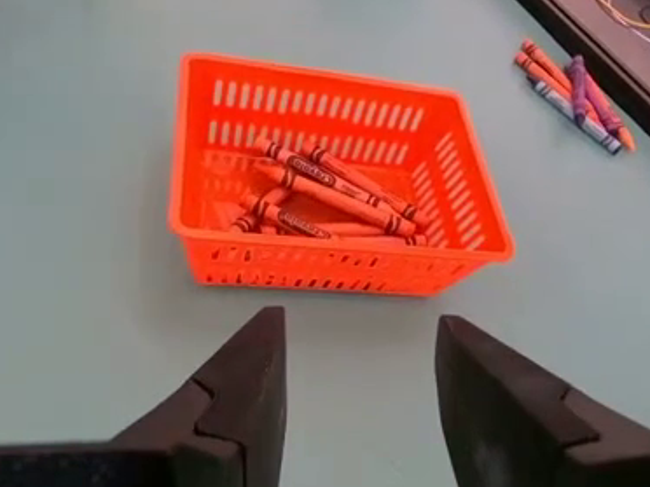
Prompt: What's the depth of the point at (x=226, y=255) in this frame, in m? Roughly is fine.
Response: 0.24 m.

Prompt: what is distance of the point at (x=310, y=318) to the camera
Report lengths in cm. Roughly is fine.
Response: 27 cm or so.

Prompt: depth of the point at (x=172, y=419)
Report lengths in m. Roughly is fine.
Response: The depth is 0.07 m.

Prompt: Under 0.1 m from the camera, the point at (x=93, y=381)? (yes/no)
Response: no

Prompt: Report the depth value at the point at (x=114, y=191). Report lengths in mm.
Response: The camera is 283 mm from the point at (x=114, y=191).

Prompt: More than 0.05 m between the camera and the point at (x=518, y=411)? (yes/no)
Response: yes

